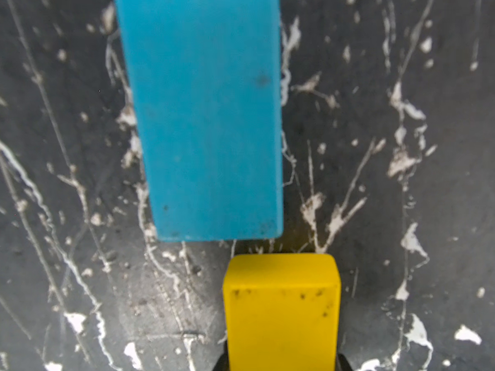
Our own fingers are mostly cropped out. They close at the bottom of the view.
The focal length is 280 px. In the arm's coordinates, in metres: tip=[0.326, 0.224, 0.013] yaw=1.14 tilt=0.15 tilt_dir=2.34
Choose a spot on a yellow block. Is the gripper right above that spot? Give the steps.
Yellow block: pixel (281, 292)
Where the gripper would land: (288, 366)
Gap right in the picture ~ -0.003 m
Gap up in the picture ~ 0.040 m
Picture right, in the arm's axes = (cos(yaw), sin(yaw)) = (cos(1.14), sin(1.14)) = (0.418, 0.909)
Picture up, in the arm's axes = (-sin(yaw), cos(yaw)) = (-0.909, 0.418)
Move = gap right * picture right + gap up * picture up = -0.003 * (0.418, 0.909) + 0.040 * (-0.909, 0.418) = (-0.038, 0.014) m
Goal = tip + move = (0.326, 0.224) + (-0.038, 0.014) = (0.288, 0.238) m
Length of the move = sqrt((-0.038)**2 + 0.014**2) = 0.040 m
Lined up (within 0.02 m)? 0.040 >= 0.02, so no
